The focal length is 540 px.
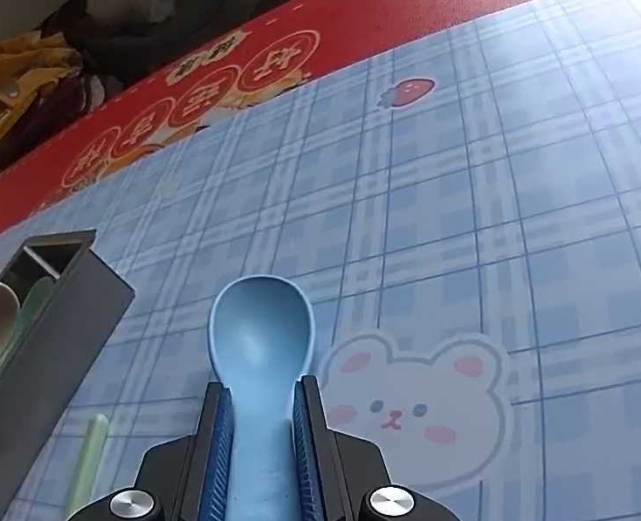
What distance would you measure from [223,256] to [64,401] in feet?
0.341

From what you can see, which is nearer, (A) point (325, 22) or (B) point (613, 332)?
(B) point (613, 332)

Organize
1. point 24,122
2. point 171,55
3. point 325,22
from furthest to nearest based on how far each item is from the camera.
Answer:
point 171,55
point 24,122
point 325,22

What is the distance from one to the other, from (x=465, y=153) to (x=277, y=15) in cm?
34.3

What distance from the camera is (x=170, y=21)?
973 millimetres

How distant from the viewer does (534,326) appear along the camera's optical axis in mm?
145

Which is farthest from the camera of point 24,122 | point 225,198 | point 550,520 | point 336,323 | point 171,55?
point 171,55

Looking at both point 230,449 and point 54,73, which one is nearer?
point 230,449

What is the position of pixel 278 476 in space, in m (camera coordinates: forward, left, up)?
(0.107, 0.008, -0.045)

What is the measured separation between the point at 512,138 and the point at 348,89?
0.405ft

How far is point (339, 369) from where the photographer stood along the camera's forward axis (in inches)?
6.72

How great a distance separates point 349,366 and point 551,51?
0.175 meters

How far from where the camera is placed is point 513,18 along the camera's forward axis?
0.855ft

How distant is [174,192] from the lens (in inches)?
12.70

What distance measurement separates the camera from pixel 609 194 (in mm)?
159

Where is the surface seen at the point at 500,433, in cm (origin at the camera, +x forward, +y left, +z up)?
(12.9, -4.7, -4.4)

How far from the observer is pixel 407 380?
155 millimetres

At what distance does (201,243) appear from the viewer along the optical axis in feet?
0.871

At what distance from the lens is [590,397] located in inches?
4.82

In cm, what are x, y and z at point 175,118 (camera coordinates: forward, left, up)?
(41.9, 11.6, 11.7)

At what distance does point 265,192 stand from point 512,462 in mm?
183

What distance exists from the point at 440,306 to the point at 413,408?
0.035 metres

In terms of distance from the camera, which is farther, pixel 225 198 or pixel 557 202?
pixel 225 198
